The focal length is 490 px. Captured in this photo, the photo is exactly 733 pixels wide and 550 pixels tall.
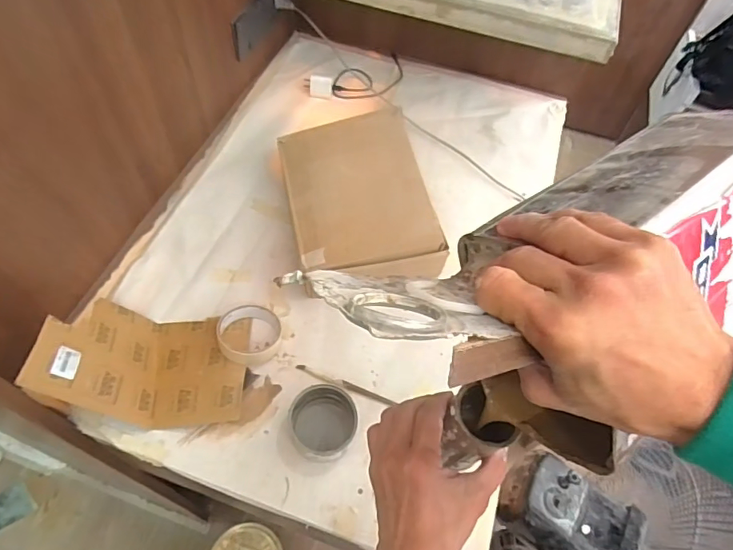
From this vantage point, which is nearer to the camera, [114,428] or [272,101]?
[114,428]

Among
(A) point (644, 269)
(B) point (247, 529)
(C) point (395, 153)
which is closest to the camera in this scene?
(A) point (644, 269)

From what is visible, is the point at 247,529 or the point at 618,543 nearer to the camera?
the point at 618,543

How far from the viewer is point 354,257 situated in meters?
0.675

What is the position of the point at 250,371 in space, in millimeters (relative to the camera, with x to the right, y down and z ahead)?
(-153, 127, 643)

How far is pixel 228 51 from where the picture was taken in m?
0.863

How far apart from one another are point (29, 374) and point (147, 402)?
142 millimetres

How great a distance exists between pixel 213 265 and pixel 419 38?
0.642 meters

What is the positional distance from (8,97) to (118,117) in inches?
6.27

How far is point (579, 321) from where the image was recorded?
0.652ft

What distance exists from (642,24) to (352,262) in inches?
73.37

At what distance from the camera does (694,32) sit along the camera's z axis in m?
1.697

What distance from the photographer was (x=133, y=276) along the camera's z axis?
71.1cm

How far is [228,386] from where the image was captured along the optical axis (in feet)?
2.006

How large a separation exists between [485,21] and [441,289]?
0.633 meters

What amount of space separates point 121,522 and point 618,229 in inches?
56.33

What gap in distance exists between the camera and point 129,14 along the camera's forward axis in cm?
61.9

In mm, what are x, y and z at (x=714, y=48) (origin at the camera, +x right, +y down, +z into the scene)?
(1065, -695, 1494)

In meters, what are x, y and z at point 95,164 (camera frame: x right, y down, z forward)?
(-0.353, -0.144, 0.635)

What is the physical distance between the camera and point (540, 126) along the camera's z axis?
95.7 cm

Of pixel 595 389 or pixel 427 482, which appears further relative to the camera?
pixel 427 482

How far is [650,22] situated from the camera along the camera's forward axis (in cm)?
184.1

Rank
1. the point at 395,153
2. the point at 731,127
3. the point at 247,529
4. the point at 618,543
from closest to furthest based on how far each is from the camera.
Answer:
the point at 731,127 → the point at 618,543 → the point at 395,153 → the point at 247,529
